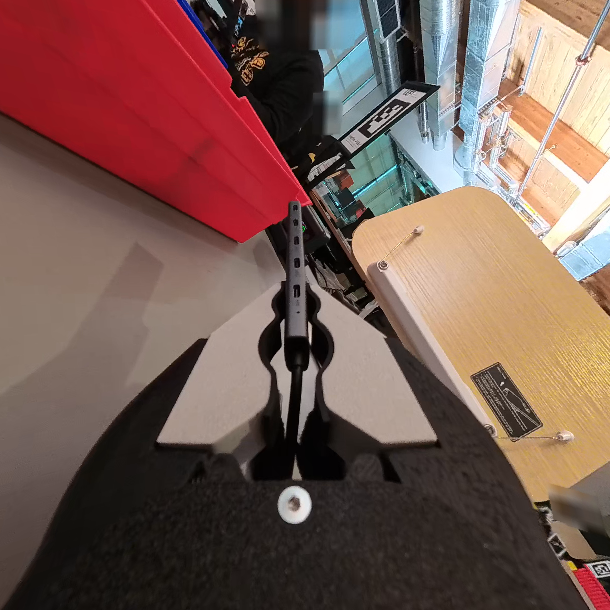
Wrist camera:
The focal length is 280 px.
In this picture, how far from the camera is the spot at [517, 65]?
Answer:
358.1 centimetres.
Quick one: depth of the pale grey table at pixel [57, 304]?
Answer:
12.7 centimetres.
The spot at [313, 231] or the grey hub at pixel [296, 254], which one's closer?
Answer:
The grey hub at pixel [296, 254].
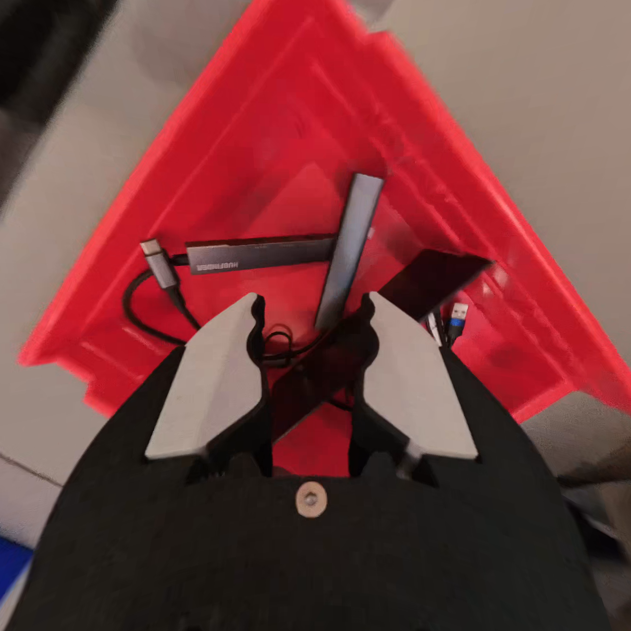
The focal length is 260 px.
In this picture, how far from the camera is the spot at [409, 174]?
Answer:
14.1 centimetres.
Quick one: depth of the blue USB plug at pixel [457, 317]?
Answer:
22.1 centimetres.
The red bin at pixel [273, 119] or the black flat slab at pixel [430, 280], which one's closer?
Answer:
The red bin.
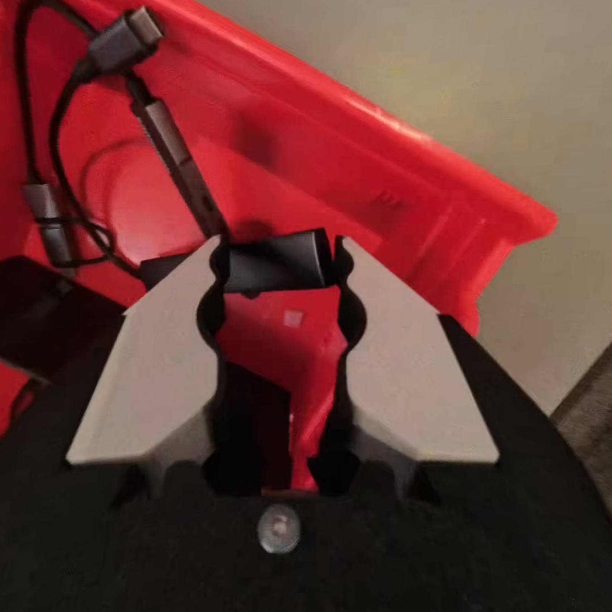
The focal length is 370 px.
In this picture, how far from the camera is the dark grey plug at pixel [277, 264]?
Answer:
13.9 centimetres.
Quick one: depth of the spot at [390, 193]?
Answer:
17.3 centimetres.
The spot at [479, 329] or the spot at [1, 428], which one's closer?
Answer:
The spot at [479, 329].
